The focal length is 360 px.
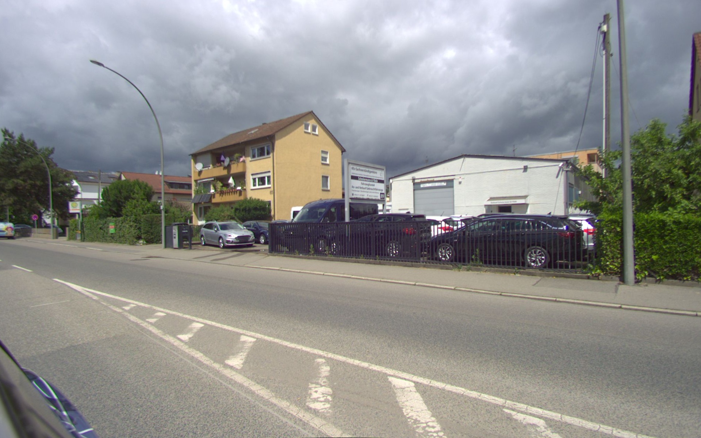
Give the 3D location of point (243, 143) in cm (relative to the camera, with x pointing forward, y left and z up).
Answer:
(3552, 993, 707)

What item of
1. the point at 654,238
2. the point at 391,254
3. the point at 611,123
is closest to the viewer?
the point at 654,238

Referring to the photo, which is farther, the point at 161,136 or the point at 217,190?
the point at 217,190

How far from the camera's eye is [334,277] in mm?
10073

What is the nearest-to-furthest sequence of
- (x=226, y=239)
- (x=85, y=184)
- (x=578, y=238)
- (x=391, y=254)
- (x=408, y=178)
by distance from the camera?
(x=578, y=238) → (x=391, y=254) → (x=226, y=239) → (x=408, y=178) → (x=85, y=184)

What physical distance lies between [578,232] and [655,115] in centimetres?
291

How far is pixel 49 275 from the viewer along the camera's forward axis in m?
10.9

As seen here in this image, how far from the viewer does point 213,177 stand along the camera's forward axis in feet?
130

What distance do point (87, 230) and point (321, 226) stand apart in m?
27.2

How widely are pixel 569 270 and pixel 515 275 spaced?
1198mm

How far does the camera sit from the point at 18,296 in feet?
24.9

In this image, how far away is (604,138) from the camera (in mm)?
9425

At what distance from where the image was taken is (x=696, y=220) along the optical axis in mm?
7316

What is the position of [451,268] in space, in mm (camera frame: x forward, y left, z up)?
(10523, -3081, -1438)

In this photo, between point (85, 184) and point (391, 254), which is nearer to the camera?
point (391, 254)

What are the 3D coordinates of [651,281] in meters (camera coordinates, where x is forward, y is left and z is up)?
(7.80, -6.56, -1.32)

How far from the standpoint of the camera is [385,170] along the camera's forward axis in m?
15.8

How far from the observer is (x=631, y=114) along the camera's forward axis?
795 cm

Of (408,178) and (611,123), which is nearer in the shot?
(611,123)

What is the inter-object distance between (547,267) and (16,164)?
56.9 m

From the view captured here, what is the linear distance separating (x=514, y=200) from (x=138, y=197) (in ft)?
89.1

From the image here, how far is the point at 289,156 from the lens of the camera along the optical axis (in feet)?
115

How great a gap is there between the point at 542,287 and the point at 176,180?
71858mm
